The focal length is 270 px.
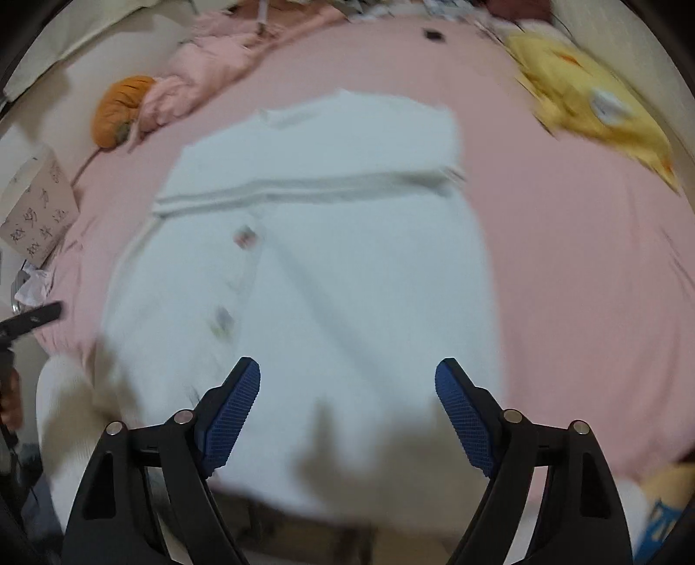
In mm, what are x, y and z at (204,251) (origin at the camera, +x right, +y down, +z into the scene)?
(-173, -49, 293)

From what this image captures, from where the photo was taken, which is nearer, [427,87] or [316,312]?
[316,312]

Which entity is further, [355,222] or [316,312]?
[355,222]

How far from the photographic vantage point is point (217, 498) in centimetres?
17.9

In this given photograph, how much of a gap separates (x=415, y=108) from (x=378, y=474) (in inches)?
18.21

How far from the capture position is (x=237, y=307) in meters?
0.25

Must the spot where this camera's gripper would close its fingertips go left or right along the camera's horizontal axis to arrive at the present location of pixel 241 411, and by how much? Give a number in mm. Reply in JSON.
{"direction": "left", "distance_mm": 41}

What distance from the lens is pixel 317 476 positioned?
176 millimetres

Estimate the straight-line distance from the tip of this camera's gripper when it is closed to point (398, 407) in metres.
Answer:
0.08

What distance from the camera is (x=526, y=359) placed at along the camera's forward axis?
0.611ft

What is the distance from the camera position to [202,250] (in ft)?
0.97

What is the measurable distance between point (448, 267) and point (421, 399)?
11.3cm

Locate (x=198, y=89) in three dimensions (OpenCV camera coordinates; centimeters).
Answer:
(-41.6, -57.0, 50.1)

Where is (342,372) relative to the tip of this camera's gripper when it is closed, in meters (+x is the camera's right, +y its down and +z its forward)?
(-0.004, 0.027, 0.078)

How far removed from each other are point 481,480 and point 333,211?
0.960 ft

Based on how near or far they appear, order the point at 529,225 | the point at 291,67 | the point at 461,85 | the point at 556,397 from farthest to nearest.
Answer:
the point at 291,67 > the point at 461,85 > the point at 529,225 > the point at 556,397

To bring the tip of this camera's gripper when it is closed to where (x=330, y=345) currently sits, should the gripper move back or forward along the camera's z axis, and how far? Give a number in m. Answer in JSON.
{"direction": "forward", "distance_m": 0.089}

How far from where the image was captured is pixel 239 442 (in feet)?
0.65

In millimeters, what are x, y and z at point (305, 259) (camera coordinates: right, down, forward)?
(-40, -32, 260)

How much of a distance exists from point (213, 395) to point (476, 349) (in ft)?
0.63

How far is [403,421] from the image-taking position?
18.0 centimetres

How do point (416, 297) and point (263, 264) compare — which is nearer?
point (416, 297)

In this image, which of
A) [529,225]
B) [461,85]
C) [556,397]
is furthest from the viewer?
[461,85]

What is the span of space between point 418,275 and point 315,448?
16.8 cm

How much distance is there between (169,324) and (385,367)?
24.4cm

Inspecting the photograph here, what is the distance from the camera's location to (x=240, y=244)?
0.28 meters

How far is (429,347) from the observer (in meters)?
0.20
